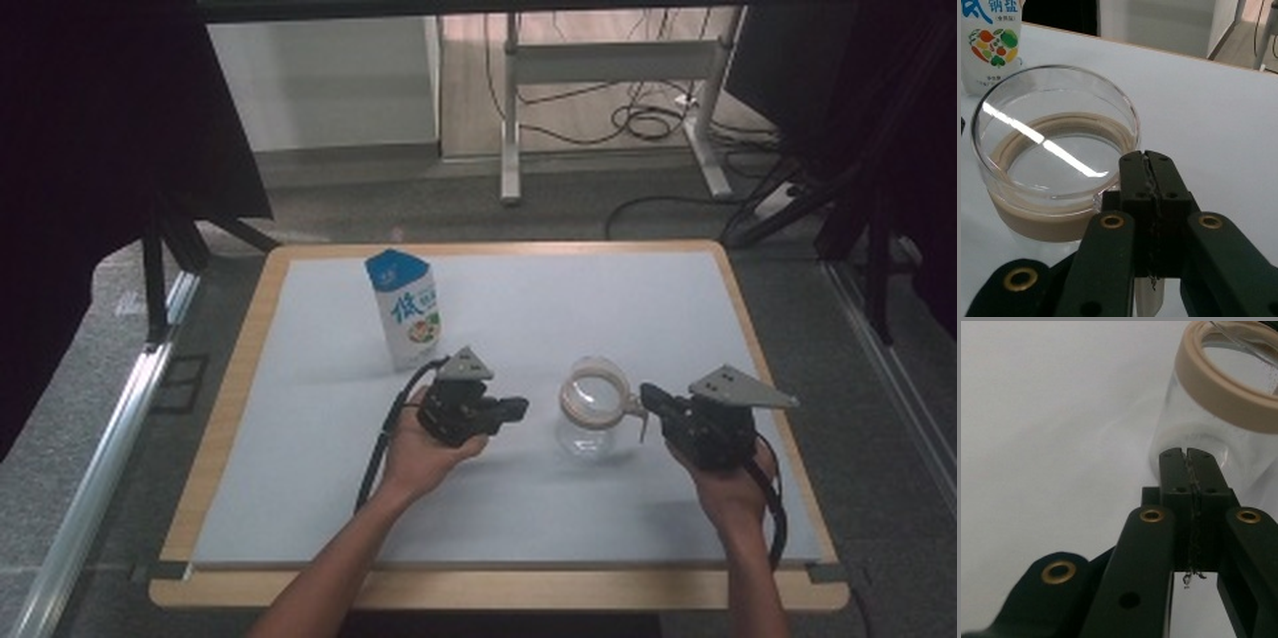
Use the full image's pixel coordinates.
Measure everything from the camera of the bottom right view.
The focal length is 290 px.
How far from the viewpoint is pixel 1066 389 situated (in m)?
0.24

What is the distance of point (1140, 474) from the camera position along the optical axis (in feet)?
0.66

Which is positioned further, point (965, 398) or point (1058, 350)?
point (1058, 350)

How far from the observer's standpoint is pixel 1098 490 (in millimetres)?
191

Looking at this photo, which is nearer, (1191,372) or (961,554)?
(1191,372)

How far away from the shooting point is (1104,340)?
29.1 centimetres

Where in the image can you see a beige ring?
(1244, 394)

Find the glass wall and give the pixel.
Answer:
(1182,427)

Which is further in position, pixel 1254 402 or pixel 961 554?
pixel 961 554

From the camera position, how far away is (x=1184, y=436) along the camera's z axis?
15.3cm

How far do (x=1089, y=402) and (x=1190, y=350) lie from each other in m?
0.12

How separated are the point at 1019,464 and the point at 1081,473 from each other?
0.04 m

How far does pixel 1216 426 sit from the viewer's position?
132 millimetres

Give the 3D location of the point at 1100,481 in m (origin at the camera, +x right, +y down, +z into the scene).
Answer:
(-0.012, 0.001, 0.195)

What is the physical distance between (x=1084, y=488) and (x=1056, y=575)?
12.9cm

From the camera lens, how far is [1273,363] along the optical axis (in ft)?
0.50

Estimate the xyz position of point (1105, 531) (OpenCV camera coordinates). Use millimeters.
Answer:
(-8, 31, 175)

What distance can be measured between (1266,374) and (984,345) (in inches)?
9.12

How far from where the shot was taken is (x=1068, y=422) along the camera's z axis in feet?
0.73
